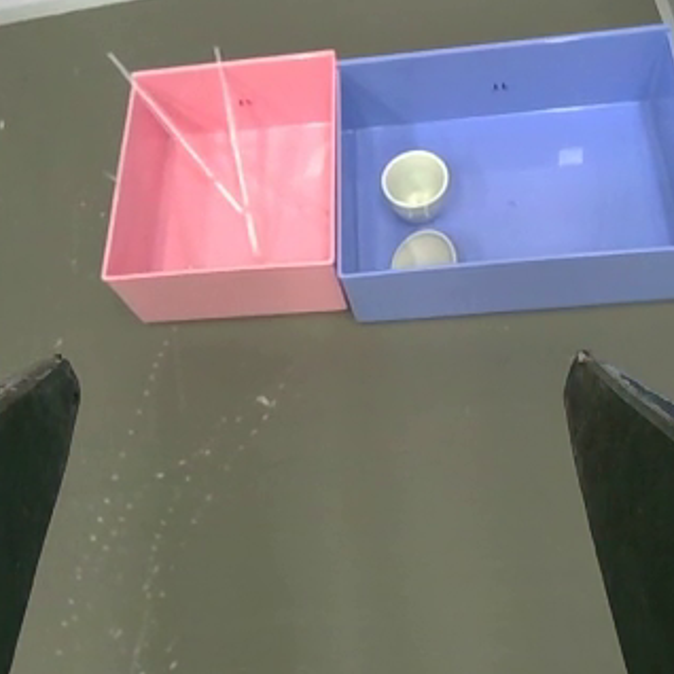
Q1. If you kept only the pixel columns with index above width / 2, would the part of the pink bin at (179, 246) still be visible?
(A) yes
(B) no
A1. (B)

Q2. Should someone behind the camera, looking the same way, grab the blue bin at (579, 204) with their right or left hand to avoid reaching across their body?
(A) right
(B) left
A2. (A)

